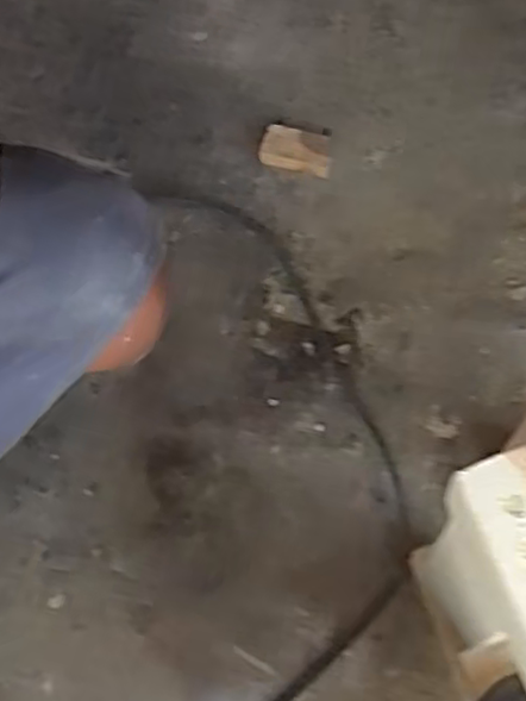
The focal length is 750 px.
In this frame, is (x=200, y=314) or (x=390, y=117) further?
(x=390, y=117)

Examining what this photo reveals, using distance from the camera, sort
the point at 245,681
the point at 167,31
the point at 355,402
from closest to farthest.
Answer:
the point at 245,681 < the point at 355,402 < the point at 167,31

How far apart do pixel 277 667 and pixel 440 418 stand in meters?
0.214

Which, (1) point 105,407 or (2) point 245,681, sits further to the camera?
(1) point 105,407

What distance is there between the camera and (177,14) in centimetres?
78.4

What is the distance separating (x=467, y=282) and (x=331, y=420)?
174mm

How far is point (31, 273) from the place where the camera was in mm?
331

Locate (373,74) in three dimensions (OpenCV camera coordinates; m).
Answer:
(0.118, -0.296, 0.752)

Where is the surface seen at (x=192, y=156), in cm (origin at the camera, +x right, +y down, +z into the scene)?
(-6.9, -19.4, 71.7)

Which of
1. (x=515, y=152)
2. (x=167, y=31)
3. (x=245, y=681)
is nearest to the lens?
(x=245, y=681)

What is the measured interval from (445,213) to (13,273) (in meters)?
0.453

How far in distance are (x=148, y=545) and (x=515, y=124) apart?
518 millimetres

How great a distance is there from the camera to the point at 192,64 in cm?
75.6

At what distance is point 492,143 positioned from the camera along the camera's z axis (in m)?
0.711

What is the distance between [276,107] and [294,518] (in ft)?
1.298

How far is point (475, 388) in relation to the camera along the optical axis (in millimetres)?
618

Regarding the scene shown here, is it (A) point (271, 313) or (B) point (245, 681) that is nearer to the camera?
(B) point (245, 681)

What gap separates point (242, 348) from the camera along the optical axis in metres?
0.639

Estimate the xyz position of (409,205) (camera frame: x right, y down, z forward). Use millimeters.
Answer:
(139, -139, 681)

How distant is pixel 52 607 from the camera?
58.3cm

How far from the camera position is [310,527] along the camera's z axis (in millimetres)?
587

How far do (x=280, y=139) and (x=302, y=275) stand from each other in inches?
5.53

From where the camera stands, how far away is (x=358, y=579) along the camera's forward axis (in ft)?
1.878
